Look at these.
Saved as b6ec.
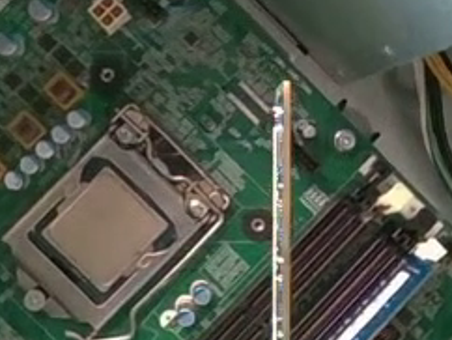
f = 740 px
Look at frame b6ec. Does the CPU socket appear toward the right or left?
Left
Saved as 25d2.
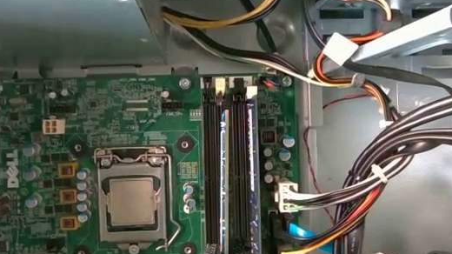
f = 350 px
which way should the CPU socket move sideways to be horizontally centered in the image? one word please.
Right
